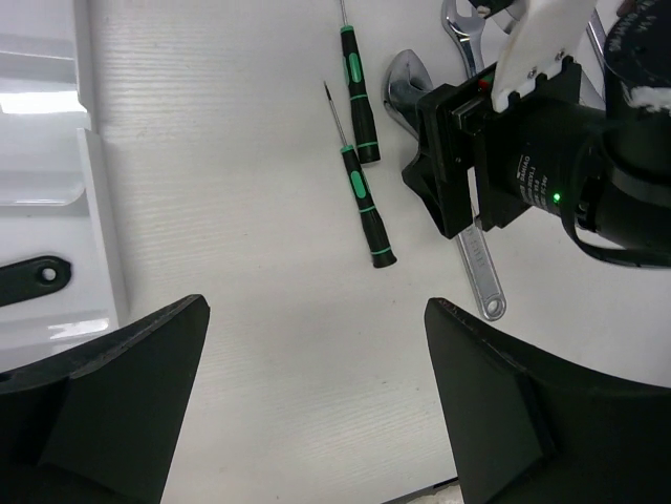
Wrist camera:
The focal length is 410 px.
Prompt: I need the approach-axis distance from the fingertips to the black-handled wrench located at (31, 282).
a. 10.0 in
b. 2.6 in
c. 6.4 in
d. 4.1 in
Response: b.

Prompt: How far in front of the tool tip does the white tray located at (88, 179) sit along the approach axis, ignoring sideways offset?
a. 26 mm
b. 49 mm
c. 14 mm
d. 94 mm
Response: d.

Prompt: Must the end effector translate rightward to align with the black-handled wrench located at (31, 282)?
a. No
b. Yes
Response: a.

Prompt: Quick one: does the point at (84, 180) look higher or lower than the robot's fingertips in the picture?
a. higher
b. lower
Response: a.

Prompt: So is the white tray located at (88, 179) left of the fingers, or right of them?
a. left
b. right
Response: a.

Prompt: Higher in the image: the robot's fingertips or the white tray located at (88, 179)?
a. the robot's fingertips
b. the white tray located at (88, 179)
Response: b.

